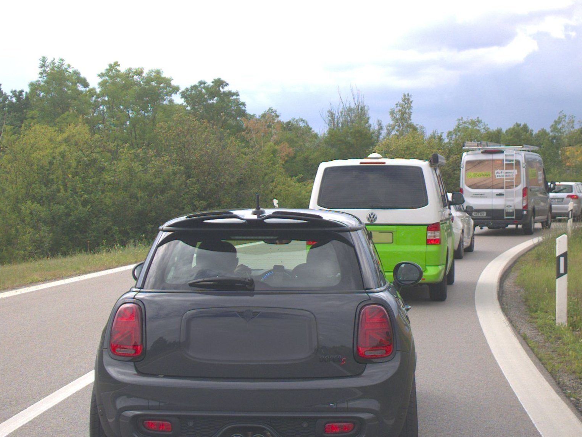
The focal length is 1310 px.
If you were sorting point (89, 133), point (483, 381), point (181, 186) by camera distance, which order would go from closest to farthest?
point (483, 381), point (181, 186), point (89, 133)

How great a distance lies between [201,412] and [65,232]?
33.8m

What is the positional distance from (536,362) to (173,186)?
32136 millimetres

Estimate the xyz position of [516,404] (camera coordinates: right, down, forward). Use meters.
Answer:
(1.63, 1.34, 9.51)

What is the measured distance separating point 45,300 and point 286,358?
478 inches

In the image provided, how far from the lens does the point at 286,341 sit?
649 cm

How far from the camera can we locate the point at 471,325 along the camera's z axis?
1491 centimetres

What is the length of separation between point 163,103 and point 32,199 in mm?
16931

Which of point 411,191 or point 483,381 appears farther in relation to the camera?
point 411,191

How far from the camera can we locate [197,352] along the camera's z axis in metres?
6.22

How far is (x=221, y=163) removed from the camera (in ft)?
154

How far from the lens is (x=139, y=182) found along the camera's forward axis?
142 ft

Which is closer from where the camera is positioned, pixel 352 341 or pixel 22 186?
pixel 352 341

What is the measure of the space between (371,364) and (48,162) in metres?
36.7

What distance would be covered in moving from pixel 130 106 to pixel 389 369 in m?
52.3

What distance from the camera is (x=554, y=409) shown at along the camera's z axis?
9.23 m

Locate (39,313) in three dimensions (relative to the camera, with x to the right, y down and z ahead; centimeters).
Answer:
(-317, 118, 1640)

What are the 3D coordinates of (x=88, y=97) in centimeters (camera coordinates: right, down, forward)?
(-905, -538, 5825)

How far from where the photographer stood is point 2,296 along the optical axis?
18.8 m

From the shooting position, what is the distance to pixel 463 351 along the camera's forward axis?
491 inches

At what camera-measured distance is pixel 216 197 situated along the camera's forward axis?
153 ft

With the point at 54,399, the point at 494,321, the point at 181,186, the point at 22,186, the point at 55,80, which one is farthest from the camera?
the point at 55,80

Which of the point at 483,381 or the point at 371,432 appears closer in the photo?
the point at 371,432
